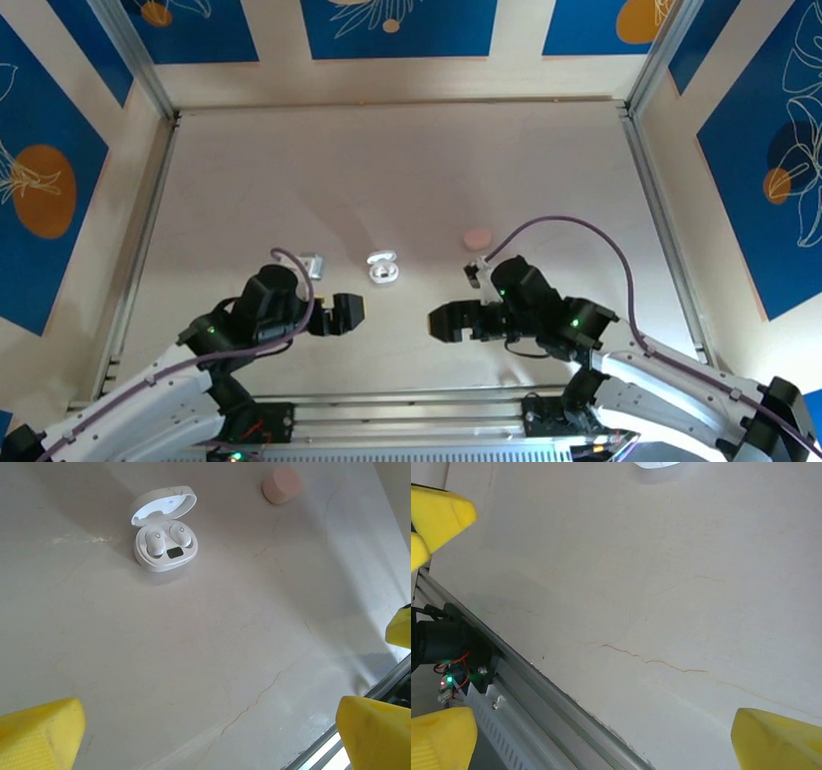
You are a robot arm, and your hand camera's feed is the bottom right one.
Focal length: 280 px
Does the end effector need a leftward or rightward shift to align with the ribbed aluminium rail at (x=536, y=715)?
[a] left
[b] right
a
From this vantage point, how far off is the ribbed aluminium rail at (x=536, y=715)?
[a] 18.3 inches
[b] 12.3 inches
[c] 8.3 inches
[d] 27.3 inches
b
